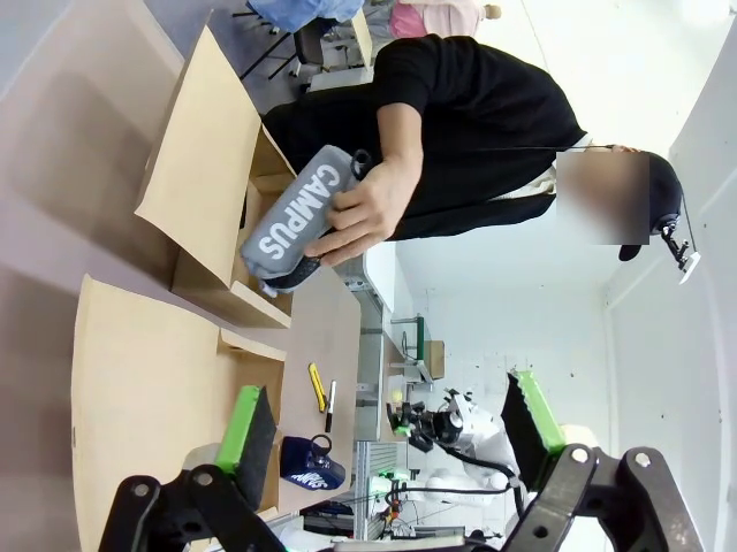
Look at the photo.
Is the point at x=142, y=206 farther from the camera than the point at x=658, y=427, or is it the other way around? Answer in a sentence.
That's the point at x=658, y=427.
In three-dimensional space, how far apart are the point at x=142, y=206 and the point at x=240, y=199, in cm? A rough figure will do. Tell me briefly.
roughly 20cm
Which lies at the greater depth: the point at x=240, y=199 or the point at x=468, y=258? Answer in a sentence.
The point at x=468, y=258 lies farther out.
